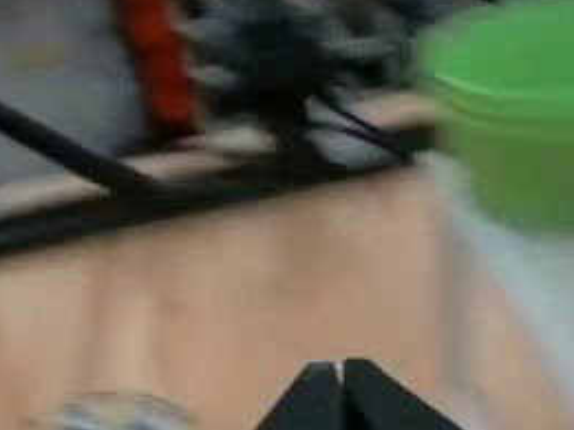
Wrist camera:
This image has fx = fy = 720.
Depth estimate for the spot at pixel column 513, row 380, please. 42.7 centimeters.
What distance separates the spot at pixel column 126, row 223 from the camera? 69.7 centimeters.
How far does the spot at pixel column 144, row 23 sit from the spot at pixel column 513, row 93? 253.1 centimeters.
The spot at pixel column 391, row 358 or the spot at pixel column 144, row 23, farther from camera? The spot at pixel column 144, row 23.
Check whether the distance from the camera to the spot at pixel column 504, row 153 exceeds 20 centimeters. Yes.
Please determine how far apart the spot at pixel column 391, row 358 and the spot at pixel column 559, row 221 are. 22.8 centimeters.
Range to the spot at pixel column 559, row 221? 25.5 centimeters.
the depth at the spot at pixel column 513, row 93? 23.9 centimeters.
